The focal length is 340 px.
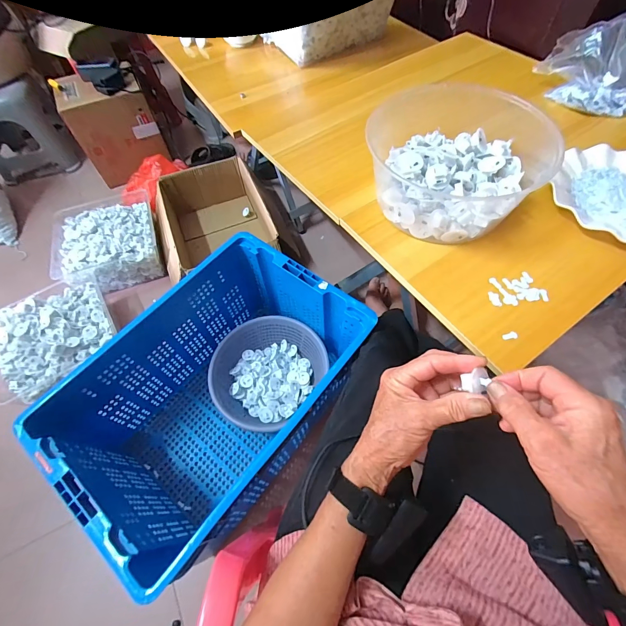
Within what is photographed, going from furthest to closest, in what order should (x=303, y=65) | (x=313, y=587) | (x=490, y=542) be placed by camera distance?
(x=303, y=65) → (x=490, y=542) → (x=313, y=587)

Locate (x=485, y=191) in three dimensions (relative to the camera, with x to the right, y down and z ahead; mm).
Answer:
(213, -150, 415)

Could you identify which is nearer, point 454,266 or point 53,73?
point 454,266

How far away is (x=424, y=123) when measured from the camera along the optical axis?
0.506 meters

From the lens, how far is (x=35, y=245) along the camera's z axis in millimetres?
1204

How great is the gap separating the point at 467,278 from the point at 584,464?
0.246 meters

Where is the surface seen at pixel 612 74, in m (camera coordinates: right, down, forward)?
(0.500, -0.398, 0.561)

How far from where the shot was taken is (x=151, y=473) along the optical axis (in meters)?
0.821

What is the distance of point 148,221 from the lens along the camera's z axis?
109.7cm

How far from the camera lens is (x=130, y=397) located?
0.796 metres

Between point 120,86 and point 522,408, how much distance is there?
147.7cm

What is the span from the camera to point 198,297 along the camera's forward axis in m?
0.791

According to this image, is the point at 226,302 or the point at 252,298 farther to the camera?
the point at 252,298

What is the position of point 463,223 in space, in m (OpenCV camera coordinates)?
(0.193, -0.115, 0.430)

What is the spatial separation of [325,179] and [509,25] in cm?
63.0

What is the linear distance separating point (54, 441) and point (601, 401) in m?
0.770

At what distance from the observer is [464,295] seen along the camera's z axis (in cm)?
41.1

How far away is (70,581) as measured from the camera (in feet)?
2.796

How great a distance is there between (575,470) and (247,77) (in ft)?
3.716

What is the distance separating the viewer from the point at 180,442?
0.866 m

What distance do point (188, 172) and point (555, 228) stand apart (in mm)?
1127

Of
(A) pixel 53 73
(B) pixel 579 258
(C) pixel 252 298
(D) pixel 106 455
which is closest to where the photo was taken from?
(B) pixel 579 258

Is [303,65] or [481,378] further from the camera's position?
[303,65]
